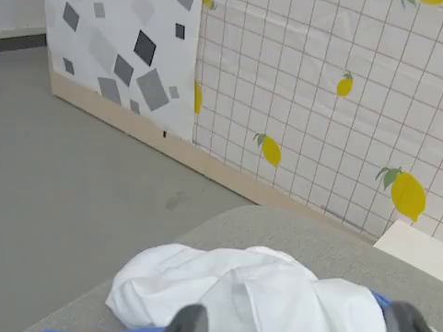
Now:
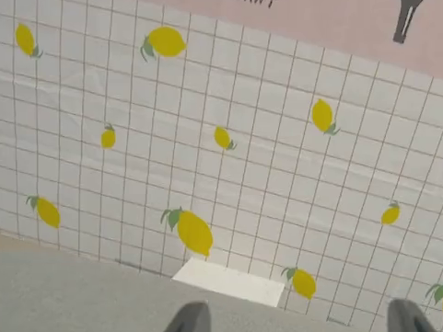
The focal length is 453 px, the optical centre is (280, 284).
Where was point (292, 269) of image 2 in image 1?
out of view
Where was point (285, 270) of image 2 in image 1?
out of view
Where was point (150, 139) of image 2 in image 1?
[387, 92]
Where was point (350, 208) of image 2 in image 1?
out of view
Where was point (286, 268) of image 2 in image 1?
out of view
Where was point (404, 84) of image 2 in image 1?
out of view
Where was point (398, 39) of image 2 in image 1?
out of view
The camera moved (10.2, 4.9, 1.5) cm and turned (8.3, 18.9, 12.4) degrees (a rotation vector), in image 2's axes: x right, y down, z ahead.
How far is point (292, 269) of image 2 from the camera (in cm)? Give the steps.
Same point in image 1: out of view, so can't triangulate
Depth: about 100.6 cm
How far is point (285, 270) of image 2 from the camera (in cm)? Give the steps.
Same point in image 1: out of view, so can't triangulate
Depth: about 101.2 cm
